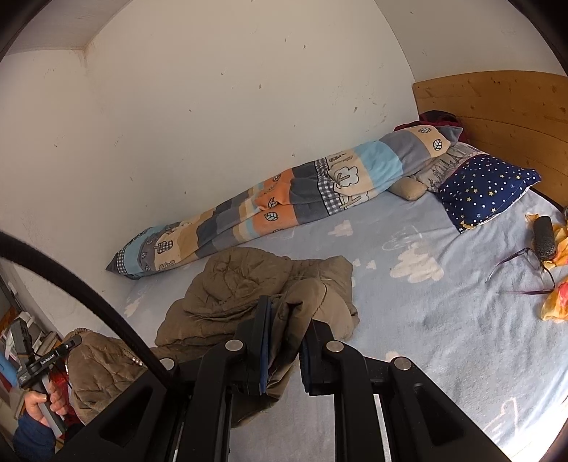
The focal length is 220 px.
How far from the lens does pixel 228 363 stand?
0.217 ft

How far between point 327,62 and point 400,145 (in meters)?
0.682

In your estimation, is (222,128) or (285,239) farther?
(222,128)

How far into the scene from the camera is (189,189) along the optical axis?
1.307 metres

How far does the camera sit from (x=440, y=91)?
2.311 ft

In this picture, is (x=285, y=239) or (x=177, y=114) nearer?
(x=285, y=239)

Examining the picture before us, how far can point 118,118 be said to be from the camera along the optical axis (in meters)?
1.060

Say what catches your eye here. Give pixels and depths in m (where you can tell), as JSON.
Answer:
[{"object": "black cable", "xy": [84, 295]}, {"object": "jacket", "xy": [255, 284], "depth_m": 0.463}, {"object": "dark case", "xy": [543, 237]}]

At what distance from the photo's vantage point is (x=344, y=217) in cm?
77.1

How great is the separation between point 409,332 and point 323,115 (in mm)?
1114

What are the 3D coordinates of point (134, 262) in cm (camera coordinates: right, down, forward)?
(-75.6, 15.2, 93.8)

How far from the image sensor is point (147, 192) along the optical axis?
1.316m

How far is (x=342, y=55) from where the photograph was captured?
90.3 cm

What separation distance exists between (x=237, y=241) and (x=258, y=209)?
6.22 inches

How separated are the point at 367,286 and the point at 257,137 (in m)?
1.010

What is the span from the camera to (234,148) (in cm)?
119.0

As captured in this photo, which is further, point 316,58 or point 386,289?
point 316,58

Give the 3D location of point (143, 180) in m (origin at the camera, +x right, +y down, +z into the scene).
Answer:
(-0.956, -0.358, 1.278)
